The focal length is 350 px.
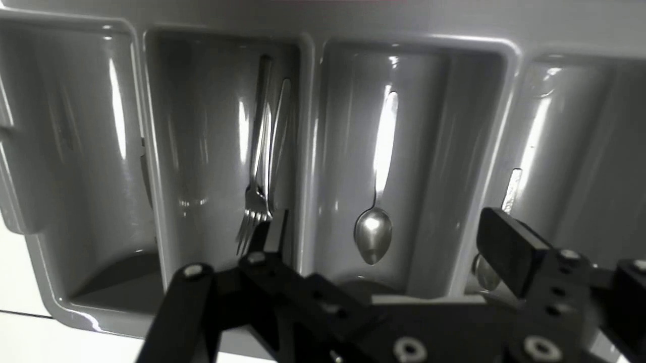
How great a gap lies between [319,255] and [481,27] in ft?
0.864

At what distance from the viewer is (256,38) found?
0.747 feet

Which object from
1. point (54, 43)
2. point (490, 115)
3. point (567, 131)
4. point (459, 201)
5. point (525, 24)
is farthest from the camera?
point (567, 131)

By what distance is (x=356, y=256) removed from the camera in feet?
1.261

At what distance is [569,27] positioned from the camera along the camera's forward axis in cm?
20.2

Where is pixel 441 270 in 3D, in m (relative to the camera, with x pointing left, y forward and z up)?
(-0.110, 0.309, -0.080)

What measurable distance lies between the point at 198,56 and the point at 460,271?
0.287 m

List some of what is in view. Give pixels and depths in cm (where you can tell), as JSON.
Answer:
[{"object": "metal fork", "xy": [255, 201], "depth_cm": 37.1}, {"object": "smaller spoon", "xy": [487, 274]}]

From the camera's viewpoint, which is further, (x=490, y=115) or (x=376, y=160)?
(x=376, y=160)

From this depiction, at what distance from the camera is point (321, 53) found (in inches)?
8.81

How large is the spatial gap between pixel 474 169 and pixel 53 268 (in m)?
0.388

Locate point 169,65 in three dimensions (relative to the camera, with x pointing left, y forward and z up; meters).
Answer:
(0.113, 0.264, 0.088)

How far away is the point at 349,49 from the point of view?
23.3 cm

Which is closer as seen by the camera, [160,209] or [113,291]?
[160,209]

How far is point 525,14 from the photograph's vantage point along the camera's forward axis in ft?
0.662

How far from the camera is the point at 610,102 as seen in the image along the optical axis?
28.0cm

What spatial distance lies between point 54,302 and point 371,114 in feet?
1.188

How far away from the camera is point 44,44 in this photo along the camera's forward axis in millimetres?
281
